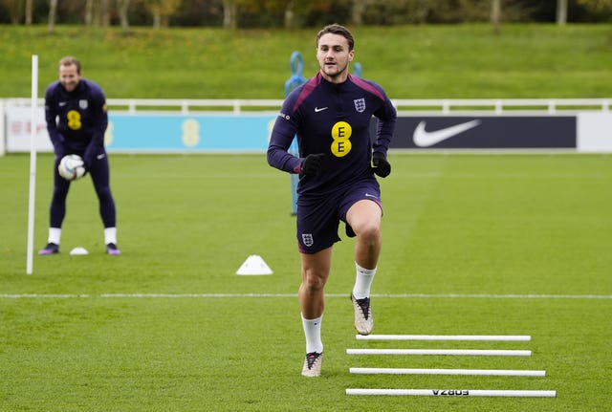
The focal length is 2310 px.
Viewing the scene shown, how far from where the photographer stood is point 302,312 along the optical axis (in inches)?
582

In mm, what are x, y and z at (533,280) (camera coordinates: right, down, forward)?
(2276, 747, 23109)

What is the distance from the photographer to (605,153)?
65.0 m

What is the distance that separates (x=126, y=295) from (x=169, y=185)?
26258 millimetres

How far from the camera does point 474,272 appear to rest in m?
24.2

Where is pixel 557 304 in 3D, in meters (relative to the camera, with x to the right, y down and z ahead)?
(2.21, 0.87, 20.27)

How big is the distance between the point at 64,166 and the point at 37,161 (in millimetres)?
37435

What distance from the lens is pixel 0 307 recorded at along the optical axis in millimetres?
19812

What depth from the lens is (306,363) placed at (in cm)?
1470

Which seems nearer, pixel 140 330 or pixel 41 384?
pixel 41 384

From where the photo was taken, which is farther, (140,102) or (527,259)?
(140,102)

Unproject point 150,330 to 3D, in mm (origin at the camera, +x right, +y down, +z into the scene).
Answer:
(-1198, 958, 17781)

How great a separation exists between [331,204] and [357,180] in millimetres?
307

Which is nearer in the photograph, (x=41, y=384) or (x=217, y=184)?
(x=41, y=384)

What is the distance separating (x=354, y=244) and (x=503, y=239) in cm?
196

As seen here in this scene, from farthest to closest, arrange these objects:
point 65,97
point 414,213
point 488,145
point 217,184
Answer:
point 488,145 → point 217,184 → point 414,213 → point 65,97

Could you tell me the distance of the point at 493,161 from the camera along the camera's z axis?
62344 millimetres

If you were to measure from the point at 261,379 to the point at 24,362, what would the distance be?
73.6 inches

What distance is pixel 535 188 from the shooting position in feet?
151

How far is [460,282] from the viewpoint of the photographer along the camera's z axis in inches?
899

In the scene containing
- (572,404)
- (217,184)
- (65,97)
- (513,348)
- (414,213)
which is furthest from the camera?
(217,184)

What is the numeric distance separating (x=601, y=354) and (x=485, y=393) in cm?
287

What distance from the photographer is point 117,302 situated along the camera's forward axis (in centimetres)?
2039
